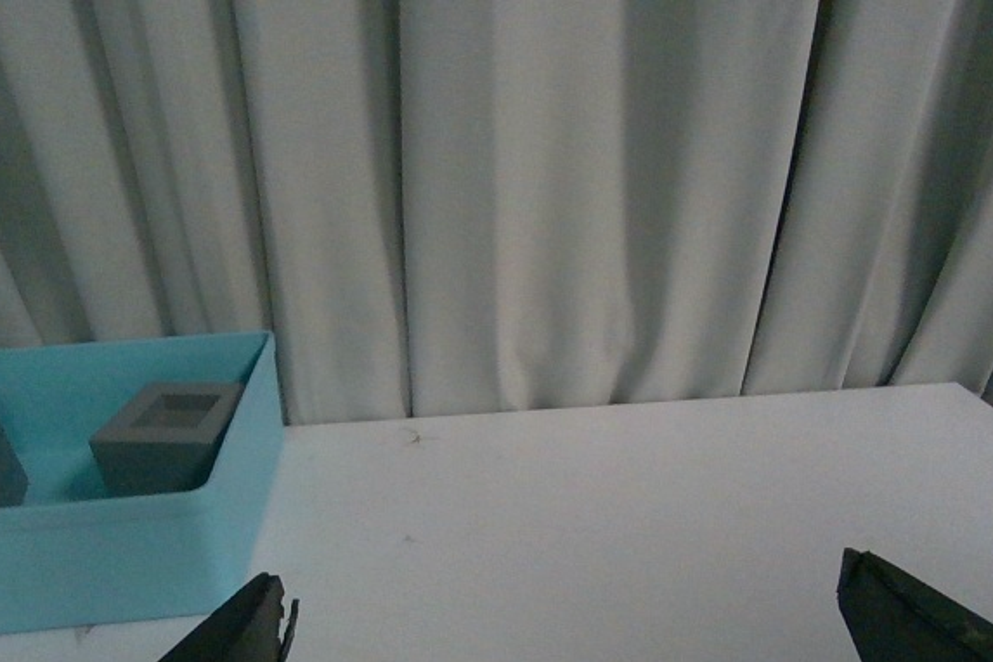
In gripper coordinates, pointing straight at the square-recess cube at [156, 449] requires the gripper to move down.
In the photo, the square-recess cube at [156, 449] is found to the left of the gripper.
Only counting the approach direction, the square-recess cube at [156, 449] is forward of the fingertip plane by 0.33 m.
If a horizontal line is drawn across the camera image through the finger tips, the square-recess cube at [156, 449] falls above it.
